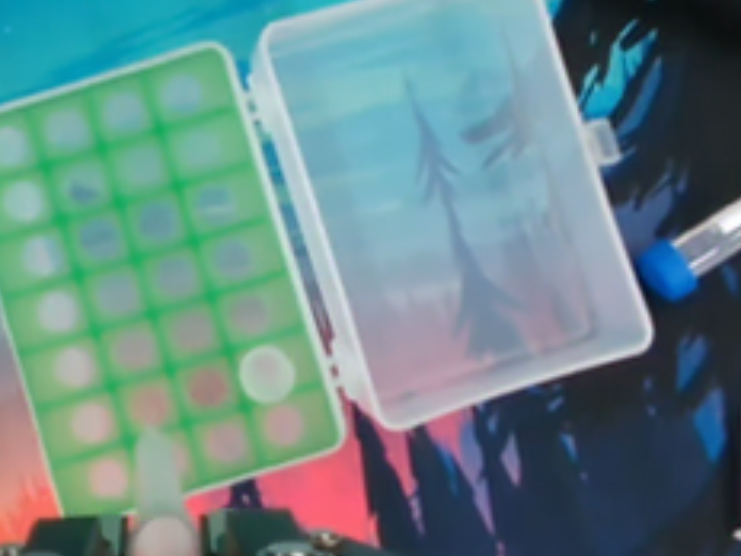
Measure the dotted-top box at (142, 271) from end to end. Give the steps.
Physical size ≈ 12.2 cm
Opposite edges: (86, 84), (208, 488)
Size in the image = √((208 − 86)² + (488 − 84)²) = 422 px
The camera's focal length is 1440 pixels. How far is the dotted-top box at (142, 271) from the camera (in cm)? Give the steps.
Depth = focal length × physical size / size in the image = 1440 × 12.2 / 422 = 41.6 cm
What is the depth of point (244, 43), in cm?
55.4
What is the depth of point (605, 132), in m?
0.549
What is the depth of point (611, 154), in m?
0.548
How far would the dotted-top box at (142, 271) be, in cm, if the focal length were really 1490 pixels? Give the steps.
Depth = focal length × physical size / size in the image = 1490 × 12.2 / 422 = 43.1 cm
